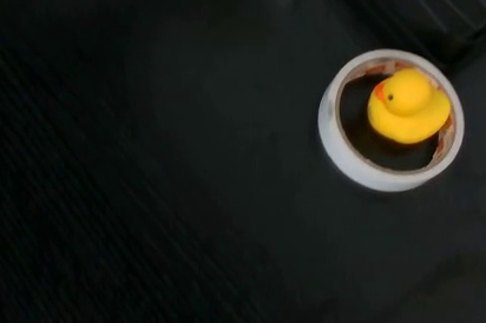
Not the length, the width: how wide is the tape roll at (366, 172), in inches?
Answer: Somewhere near 3.6 in.
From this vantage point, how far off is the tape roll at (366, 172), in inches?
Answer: It's 17.9 in away.
